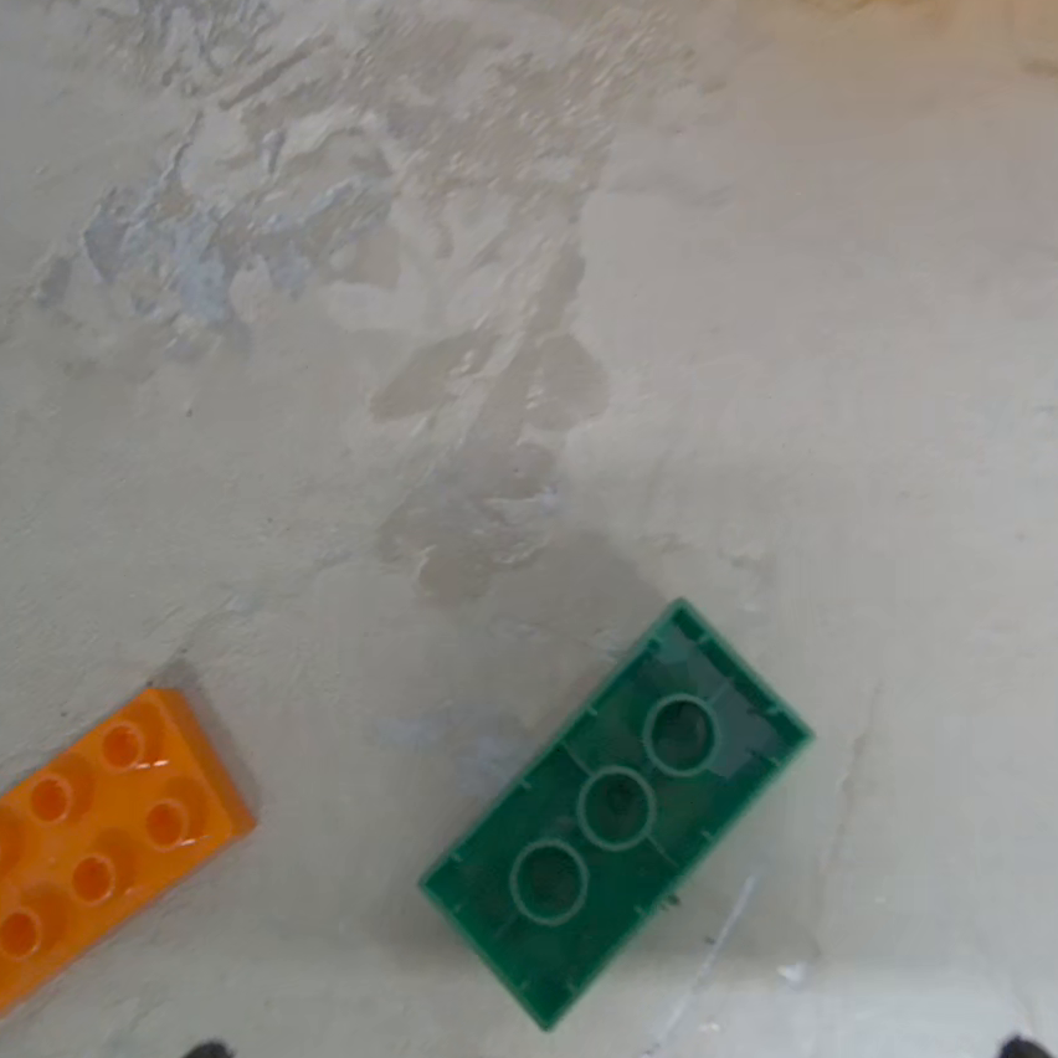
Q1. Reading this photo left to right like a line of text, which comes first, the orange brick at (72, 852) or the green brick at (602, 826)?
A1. The orange brick.

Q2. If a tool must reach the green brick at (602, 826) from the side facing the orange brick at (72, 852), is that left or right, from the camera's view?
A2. Left.

